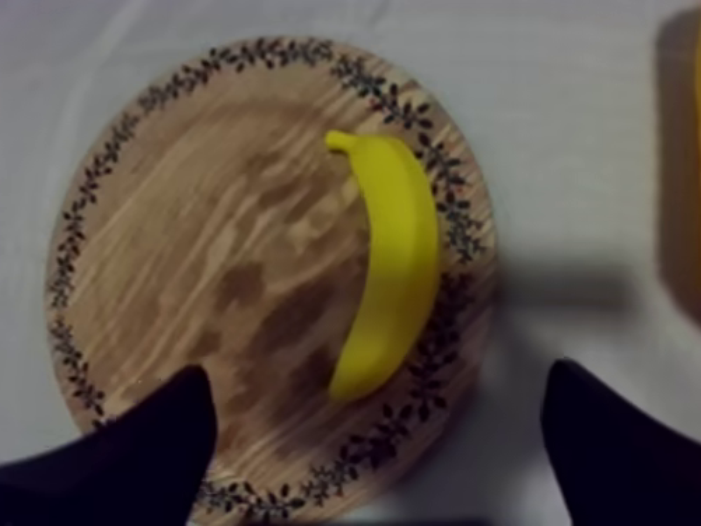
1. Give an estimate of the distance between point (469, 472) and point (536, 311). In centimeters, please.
The Euclidean distance from point (469, 472) to point (536, 311) measures 9.1 cm.
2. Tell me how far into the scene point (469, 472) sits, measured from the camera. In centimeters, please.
Point (469, 472) is at a depth of 26.1 cm.
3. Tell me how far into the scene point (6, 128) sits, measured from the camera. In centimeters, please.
From the viewpoint of this photo, point (6, 128) is 41.0 cm away.
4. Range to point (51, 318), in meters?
Along the camera's viewing axis, point (51, 318) is 0.340 m out.
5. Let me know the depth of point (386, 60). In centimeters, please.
The distance between the lens and point (386, 60) is 30.6 cm.
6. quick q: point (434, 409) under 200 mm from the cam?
no
